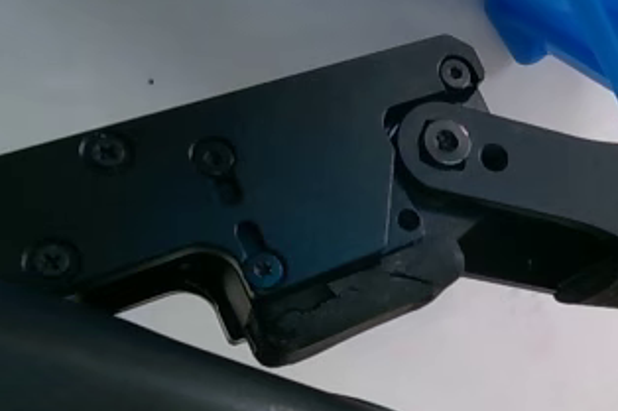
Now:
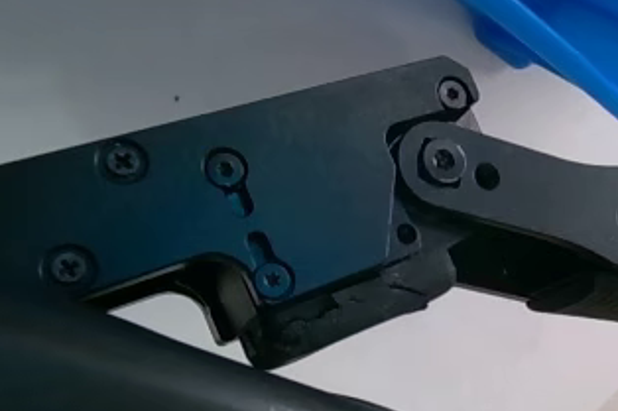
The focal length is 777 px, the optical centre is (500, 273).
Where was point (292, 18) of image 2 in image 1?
[291, 7]
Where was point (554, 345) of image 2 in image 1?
[563, 356]
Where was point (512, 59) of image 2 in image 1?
[525, 60]
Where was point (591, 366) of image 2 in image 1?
[602, 380]
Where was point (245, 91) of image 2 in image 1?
[239, 81]
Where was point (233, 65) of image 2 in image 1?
[227, 54]
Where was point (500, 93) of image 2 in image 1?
[513, 95]
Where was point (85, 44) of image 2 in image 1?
[69, 24]
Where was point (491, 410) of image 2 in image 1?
out of view
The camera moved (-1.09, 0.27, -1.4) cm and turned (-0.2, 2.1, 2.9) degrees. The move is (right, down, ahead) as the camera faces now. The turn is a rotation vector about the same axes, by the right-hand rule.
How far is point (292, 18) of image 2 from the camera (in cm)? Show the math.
Same point in image 1: (291, 7)
Lens distortion: small
With the camera's turn undone = (291, 7) rotated by (0.2, -2.1, -2.9) degrees = (246, 13)
Shift in x = 246 − 292 = -46 px
Pixels from centre = 246 − 500 = -254 px
Depth = (focal length × move right − pixels from centre × move ahead) ÷ shift = (777 × (-1.09) − (-254) × (-1.4)) ÷ (-46) = (-846.93 − 355.6) ÷ (-46) = -1202.53 ÷ (-46) = 26.1 cm
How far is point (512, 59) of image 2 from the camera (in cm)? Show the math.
Same point in image 1: (525, 60)
Lens distortion: small
With the camera's turn undone = (525, 60) rotated by (0.2, -2.1, -2.9) degrees = (486, 57)
Shift in x = 486 − 512 = -26 px
Pixels from centre = 486 − 500 = -14 px
Depth = (focal length × move right − pixels from centre × move ahead) ÷ shift = (777 × (-1.09) − (-14) × (-1.4)) ÷ (-26) = (-846.93 − 19.6) ÷ (-26) = -866.53 ÷ (-26) = 33.3 cm
